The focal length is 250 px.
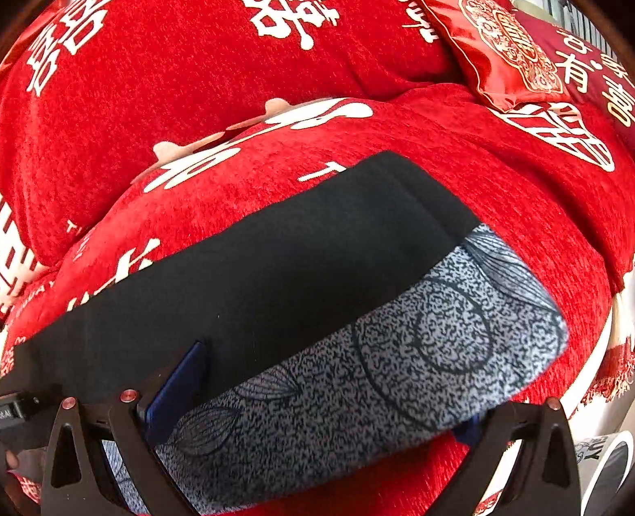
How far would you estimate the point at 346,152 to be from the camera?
0.23m

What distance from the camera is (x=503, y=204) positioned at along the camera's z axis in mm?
147

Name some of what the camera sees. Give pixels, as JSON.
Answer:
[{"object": "shiny red embroidered pillow", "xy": [504, 54]}]

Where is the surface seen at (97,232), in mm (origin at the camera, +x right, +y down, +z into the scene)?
(-369, -49, 300)

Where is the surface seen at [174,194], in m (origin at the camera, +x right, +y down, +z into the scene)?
(-0.176, -0.081, 0.269)

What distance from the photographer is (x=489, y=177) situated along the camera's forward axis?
0.17 metres

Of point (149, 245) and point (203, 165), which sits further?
point (203, 165)

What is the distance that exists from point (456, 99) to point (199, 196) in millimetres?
461

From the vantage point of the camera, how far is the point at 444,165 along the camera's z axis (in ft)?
0.62

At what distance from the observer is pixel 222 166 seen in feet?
0.93

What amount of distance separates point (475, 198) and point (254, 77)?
1.169 feet

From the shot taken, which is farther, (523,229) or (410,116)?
(410,116)

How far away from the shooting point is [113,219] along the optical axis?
0.30 m

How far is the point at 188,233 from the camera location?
0.631 ft

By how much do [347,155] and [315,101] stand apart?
239 millimetres

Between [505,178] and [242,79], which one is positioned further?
[242,79]

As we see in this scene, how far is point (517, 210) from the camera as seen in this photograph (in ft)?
0.46

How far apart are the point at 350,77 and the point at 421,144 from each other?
0.25 metres
